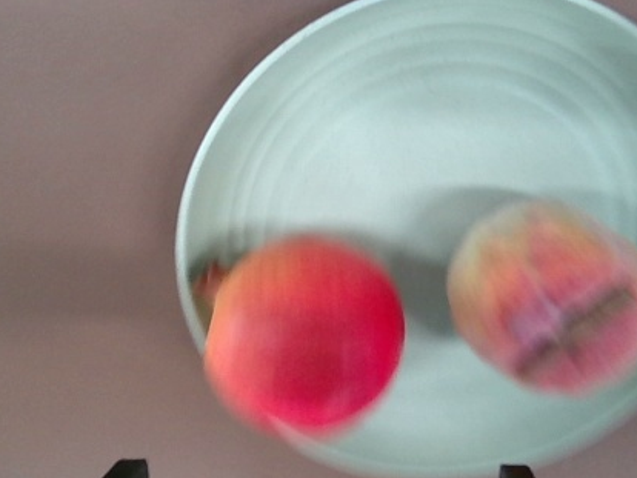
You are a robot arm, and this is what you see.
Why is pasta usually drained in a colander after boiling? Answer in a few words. To remove the cooking water
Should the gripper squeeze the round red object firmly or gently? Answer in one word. Gently
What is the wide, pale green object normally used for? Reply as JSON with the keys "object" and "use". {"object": "plate", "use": "holding or serving food"}
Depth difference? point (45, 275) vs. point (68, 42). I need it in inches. about 1.6 inches
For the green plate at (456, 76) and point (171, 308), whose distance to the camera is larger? point (171, 308)
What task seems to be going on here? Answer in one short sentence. A gripper seems to be picking up or placing fruit-like objects on a plate.
